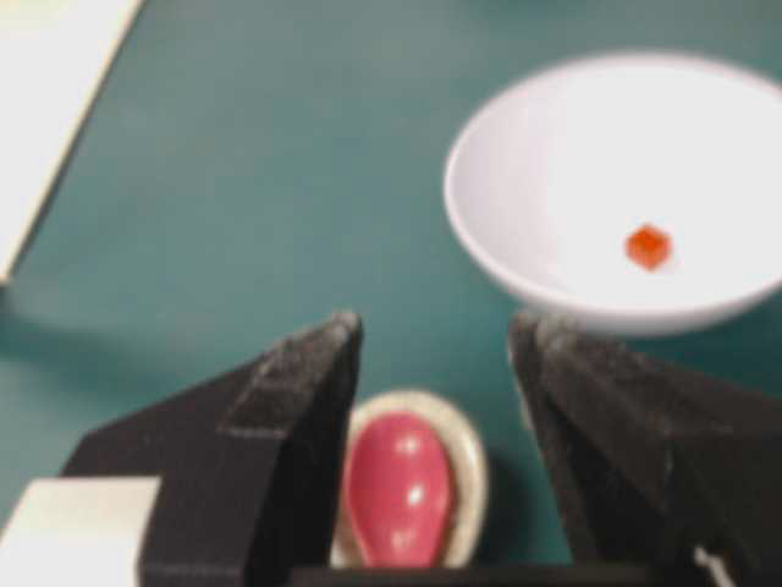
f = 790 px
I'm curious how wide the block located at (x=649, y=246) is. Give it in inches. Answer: About 0.7 inches
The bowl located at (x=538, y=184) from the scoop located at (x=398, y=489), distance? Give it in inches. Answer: About 7.0 inches
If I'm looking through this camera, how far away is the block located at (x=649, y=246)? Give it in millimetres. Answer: About 362 millimetres
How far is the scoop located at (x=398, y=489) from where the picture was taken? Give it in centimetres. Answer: About 29.4 centimetres
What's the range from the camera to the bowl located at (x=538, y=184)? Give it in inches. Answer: About 15.6 inches
